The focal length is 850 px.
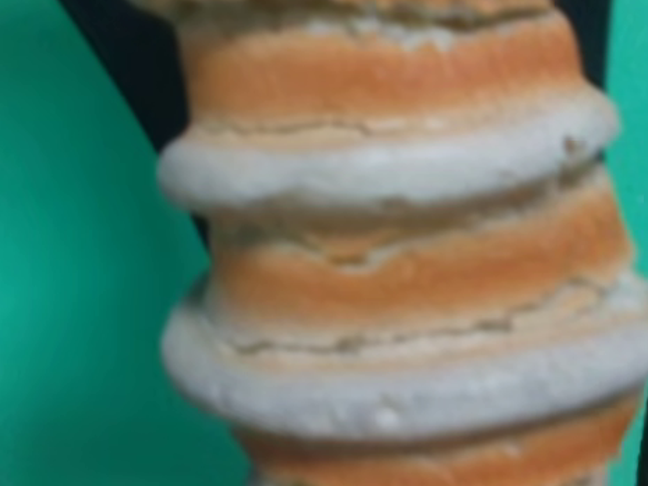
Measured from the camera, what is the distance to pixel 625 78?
0.30 m

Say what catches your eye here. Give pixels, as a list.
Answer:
- roll [399, 293]

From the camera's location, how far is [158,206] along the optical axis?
28.9cm

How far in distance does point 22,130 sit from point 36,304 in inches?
2.36

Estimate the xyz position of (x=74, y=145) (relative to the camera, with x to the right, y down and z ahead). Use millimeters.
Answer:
(-86, -34, 289)

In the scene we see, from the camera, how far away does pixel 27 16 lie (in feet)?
0.95

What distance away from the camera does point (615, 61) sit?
30.2 centimetres

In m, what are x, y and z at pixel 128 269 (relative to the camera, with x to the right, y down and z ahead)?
(-0.067, 0.009, 0.288)

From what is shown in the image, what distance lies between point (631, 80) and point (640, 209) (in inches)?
1.79

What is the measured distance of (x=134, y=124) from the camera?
0.950ft

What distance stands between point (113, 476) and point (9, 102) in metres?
0.13

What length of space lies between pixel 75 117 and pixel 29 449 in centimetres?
11.3

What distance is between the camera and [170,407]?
0.944 ft

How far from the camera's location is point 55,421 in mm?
287

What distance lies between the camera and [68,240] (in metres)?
0.29
